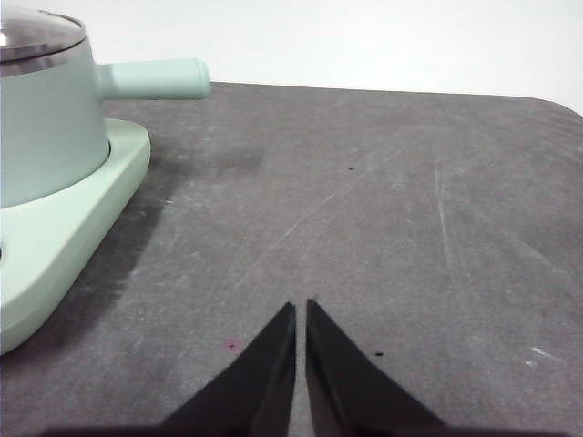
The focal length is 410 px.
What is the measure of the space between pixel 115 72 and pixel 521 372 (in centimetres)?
34.2

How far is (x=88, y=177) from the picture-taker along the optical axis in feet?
0.980

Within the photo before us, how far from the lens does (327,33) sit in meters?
0.647

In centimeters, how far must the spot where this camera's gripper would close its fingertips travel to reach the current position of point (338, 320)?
15.8

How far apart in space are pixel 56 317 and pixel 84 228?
60mm

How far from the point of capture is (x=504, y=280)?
31.6 cm

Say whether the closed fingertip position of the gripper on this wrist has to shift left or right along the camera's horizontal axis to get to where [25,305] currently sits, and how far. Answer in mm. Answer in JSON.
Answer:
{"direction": "left", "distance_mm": 140}

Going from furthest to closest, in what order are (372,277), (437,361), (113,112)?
(113,112), (372,277), (437,361)

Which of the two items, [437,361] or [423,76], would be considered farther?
[423,76]

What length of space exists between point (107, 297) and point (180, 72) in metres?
0.174

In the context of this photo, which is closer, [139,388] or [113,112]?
[139,388]

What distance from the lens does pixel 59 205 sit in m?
0.270

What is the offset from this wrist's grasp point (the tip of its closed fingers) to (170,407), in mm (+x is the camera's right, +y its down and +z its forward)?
(-68, 71, 94)

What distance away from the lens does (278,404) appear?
87 millimetres

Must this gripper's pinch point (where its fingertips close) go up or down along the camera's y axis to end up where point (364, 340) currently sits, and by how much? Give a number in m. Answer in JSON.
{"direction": "down", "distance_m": 0.049}

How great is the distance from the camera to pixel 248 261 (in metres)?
0.317

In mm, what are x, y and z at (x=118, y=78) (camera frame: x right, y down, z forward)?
(-134, -104, 308)

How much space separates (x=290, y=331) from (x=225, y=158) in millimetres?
381

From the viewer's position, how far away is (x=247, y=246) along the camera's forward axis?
33.3 centimetres

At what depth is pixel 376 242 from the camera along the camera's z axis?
1.135ft

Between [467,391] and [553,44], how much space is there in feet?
2.072

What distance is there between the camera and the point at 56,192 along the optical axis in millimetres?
280

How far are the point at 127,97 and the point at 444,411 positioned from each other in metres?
0.305

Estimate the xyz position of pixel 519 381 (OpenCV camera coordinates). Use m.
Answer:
(0.130, 0.097, 0.242)

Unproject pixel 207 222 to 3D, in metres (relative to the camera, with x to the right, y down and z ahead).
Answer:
(-0.080, 0.005, 0.357)

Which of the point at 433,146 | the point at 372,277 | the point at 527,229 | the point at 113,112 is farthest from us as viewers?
the point at 113,112
